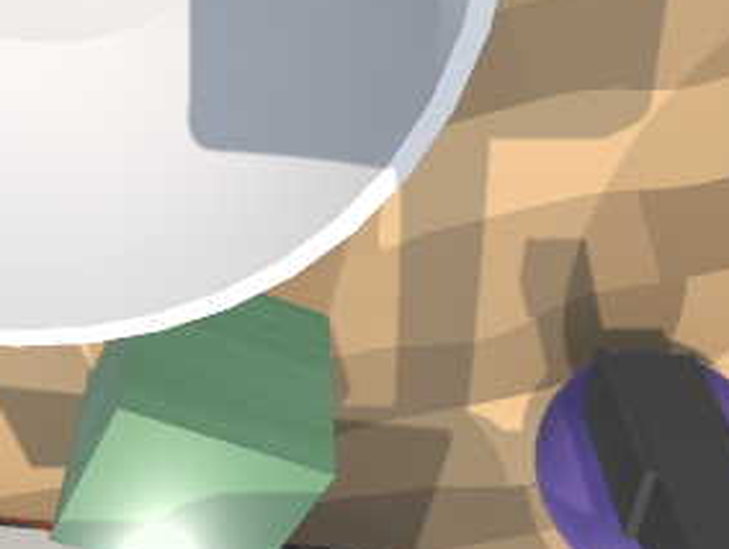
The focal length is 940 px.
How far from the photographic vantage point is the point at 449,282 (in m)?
0.18

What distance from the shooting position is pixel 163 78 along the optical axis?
0.14 metres

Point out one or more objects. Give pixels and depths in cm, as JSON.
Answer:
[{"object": "block", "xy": [202, 444], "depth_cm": 15.2}]

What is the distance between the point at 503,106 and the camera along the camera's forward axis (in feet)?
0.52

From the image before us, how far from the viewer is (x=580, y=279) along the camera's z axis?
18.4cm

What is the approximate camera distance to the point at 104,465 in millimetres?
155

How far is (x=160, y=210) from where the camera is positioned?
135 mm

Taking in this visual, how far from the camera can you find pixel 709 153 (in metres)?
0.17
